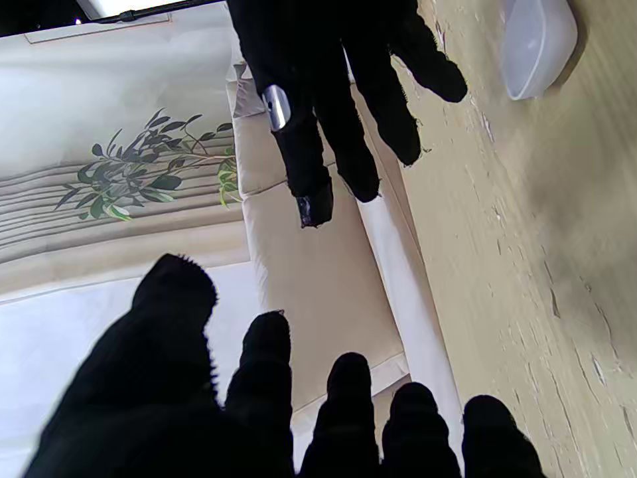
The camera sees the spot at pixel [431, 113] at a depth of 42.3 centimetres.
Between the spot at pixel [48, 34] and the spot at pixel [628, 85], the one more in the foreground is the spot at pixel [628, 85].
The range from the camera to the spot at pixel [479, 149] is 30.0 centimetres.
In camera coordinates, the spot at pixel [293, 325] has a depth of 58.0 centimetres.
